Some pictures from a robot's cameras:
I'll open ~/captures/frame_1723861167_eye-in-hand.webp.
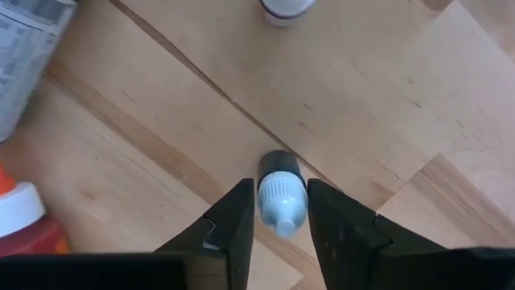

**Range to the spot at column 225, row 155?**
Roughly 12.8 centimeters.

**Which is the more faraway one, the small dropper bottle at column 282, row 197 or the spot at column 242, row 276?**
The small dropper bottle at column 282, row 197.

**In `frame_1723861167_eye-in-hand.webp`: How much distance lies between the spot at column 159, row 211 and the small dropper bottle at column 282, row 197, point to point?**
Roughly 7.1 centimeters.

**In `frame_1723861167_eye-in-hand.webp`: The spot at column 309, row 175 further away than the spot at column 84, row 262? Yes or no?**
Yes.

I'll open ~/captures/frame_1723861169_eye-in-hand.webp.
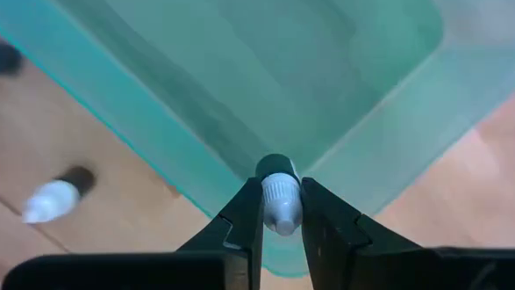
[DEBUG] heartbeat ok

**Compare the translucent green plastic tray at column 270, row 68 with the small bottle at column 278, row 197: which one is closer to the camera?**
The small bottle.

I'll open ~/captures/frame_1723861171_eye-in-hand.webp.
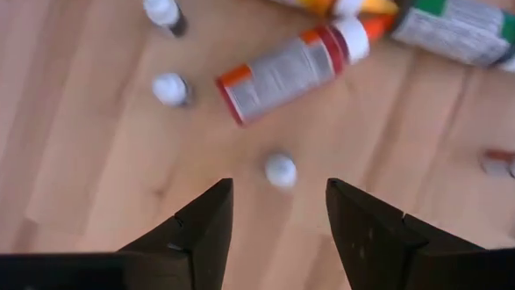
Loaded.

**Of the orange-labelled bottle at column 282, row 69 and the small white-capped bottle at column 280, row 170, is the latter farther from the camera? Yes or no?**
Yes.

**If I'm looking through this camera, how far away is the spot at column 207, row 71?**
Roughly 19.8 centimeters.

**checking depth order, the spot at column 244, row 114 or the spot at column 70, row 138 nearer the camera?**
The spot at column 244, row 114.

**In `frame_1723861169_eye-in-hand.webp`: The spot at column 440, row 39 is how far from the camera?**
Roughly 17.9 centimeters.

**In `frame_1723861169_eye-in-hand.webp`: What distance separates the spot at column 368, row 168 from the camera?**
Roughly 19.5 centimeters.

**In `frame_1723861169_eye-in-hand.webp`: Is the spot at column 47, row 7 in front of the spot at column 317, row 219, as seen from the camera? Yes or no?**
No.

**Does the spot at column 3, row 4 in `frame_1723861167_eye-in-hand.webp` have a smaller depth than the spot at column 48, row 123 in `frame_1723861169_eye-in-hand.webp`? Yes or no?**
Yes.

